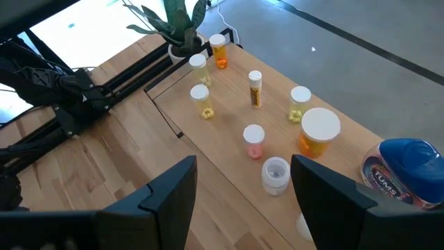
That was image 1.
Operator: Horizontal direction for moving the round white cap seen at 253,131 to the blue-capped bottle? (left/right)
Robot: right
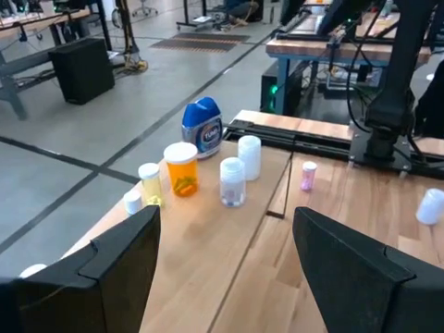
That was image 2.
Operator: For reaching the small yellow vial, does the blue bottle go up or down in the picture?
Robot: down
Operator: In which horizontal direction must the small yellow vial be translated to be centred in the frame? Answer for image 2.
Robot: right
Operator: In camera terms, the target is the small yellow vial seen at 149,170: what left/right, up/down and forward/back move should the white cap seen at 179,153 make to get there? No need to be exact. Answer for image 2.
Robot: 4 centimeters left / 2 centimeters down / 2 centimeters back
